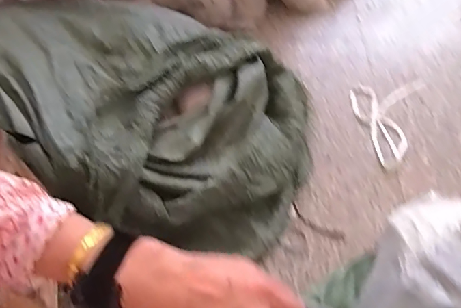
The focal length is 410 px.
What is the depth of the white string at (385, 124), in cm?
105.3
